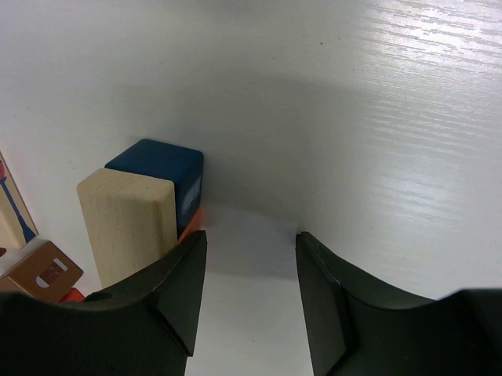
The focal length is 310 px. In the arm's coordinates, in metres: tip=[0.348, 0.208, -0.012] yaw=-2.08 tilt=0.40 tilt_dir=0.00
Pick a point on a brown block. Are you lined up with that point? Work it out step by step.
Brown block: pixel (45, 274)
Spot straight below the gripper: (253, 229)
Offset right in the picture ≈ -0.124 m
Offset up in the picture ≈ -0.039 m
Picture right, in the arm's axes = (cos(yaw), sin(yaw)) = (cos(-2.08), sin(-2.08)) = (-0.487, -0.873)
Picture up, in the arm's axes = (-sin(yaw), cos(yaw)) = (0.873, -0.487)
Move = offset right × picture right + offset up × picture up = -0.124 × (-0.487, -0.873) + (-0.039) × (0.873, -0.487) = (0.026, 0.127) m
New position = tip + move = (0.348, 0.208) + (0.026, 0.127) = (0.374, 0.335) m
Distance to move = √(0.026² + 0.127²) = 0.130 m
Lined up (within 0.02 m)? 0.130 ≥ 0.02, so no
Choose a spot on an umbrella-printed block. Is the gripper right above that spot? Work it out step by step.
Umbrella-printed block: pixel (18, 230)
Spot straight below the gripper: (253, 229)
Offset right in the picture ≈ -0.133 m
Offset up in the picture ≈ -0.011 m
Picture right, in the arm's axes = (cos(yaw), sin(yaw)) = (cos(-2.08), sin(-2.08)) = (-0.487, -0.873)
Picture up, in the arm's axes = (-sin(yaw), cos(yaw)) = (0.873, -0.487)
Move = offset right × picture right + offset up × picture up = -0.133 × (-0.487, -0.873) + (-0.011) × (0.873, -0.487) = (0.055, 0.121) m
New position = tip + move = (0.348, 0.208) + (0.055, 0.121) = (0.403, 0.329) m
Distance to move = √(0.055² + 0.121²) = 0.133 m
Lined up (within 0.02 m)? 0.133 ≥ 0.02, so no
